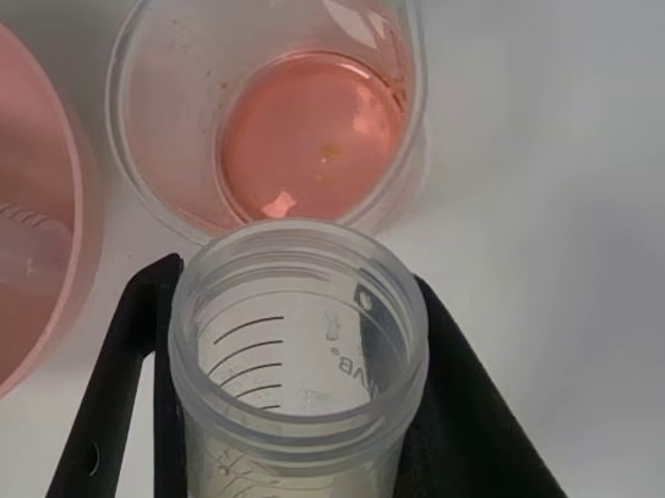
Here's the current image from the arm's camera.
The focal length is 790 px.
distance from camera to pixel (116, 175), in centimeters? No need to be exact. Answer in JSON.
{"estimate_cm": 32}

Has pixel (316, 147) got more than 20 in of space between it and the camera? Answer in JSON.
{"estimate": false}

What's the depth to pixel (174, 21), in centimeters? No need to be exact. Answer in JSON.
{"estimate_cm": 23}

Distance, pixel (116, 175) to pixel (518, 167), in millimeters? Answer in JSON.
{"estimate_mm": 156}

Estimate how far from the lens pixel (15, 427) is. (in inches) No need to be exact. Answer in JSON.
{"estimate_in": 13}

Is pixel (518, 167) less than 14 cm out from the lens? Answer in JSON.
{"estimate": false}

